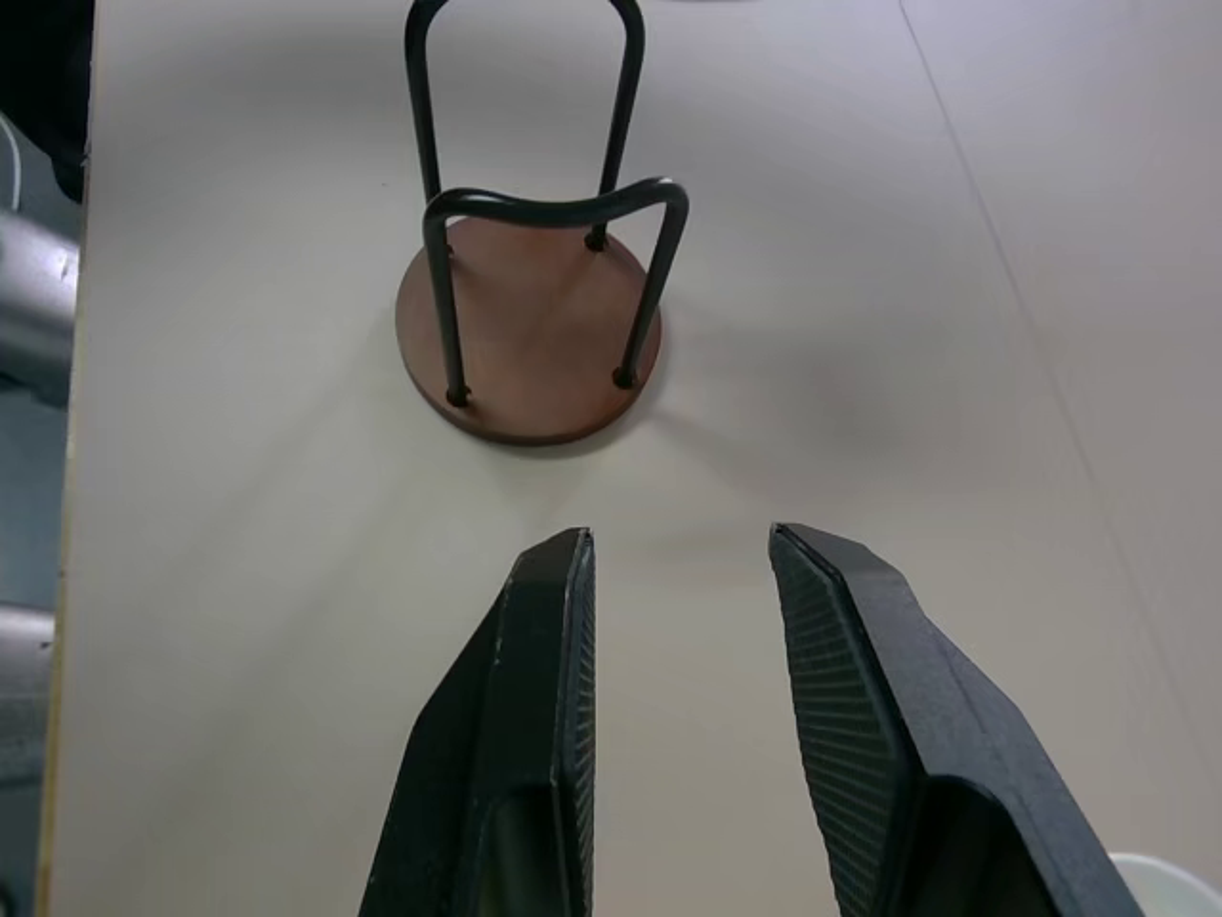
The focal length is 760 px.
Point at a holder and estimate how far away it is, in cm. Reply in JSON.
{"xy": [520, 297], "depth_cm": 30.4}
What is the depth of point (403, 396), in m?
0.292
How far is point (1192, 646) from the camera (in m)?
0.309
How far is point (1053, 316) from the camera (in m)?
0.349
